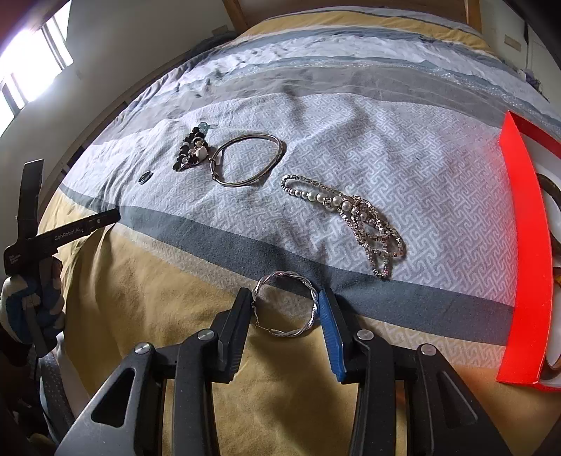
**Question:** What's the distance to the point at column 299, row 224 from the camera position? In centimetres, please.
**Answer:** 13.0 centimetres

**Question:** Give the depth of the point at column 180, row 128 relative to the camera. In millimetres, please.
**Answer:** 255 millimetres

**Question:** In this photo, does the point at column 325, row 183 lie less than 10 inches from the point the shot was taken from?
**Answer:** yes

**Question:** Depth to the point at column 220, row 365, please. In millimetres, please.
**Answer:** 64 millimetres

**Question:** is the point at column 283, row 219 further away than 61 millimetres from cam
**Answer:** yes

